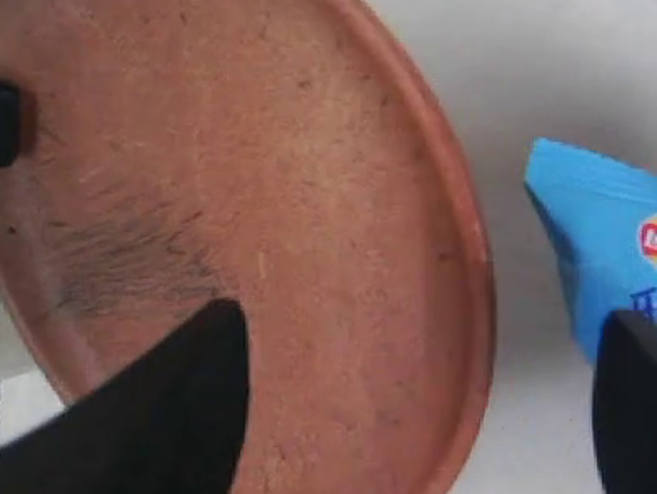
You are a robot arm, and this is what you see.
What distance separates the spot at [277, 357] from the camera?
Answer:
around 18.3 centimeters
Which one is closer up, the spot at [202, 401] or the spot at [197, 301]?
Answer:
the spot at [202, 401]
How far is the spot at [142, 196] from the spot at [526, 139]?
Answer:
around 9.9 centimeters
